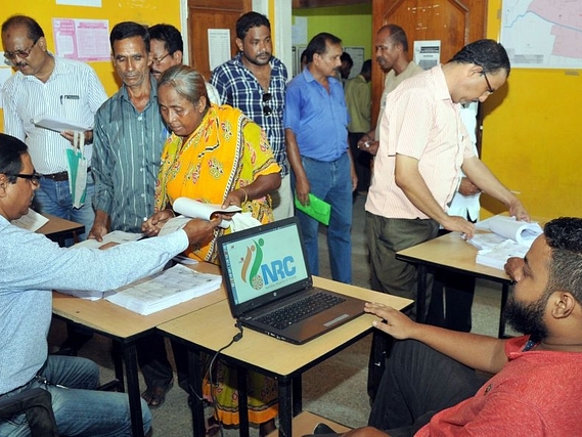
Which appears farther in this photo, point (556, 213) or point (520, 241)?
point (556, 213)

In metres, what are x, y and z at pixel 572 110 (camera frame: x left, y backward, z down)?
(-1.91, -4.32, -0.74)

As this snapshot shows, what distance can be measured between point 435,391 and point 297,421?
519 mm

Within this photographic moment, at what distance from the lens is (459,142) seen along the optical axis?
2843 millimetres

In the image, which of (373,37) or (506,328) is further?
(373,37)

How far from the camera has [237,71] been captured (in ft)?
13.2

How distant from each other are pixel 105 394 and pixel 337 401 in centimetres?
131

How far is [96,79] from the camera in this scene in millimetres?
3682

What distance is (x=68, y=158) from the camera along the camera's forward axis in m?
3.25

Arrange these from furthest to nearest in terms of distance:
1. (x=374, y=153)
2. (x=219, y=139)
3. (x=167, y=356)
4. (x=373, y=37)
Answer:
1. (x=373, y=37)
2. (x=374, y=153)
3. (x=167, y=356)
4. (x=219, y=139)

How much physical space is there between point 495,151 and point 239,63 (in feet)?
6.80

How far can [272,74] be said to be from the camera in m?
4.17

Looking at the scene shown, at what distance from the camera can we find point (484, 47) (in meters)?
2.59

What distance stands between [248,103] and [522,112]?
202 centimetres

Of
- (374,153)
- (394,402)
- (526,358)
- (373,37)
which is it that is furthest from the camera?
(373,37)

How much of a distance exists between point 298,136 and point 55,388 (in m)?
2.66

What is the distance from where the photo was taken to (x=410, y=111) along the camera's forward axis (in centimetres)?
265

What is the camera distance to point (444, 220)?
9.12 feet

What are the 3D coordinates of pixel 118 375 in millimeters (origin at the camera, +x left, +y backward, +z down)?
(803, -2929, 727)

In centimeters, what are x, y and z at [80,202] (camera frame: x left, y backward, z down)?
(115, -344, -9)

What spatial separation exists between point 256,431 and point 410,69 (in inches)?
109

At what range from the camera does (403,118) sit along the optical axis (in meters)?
2.68
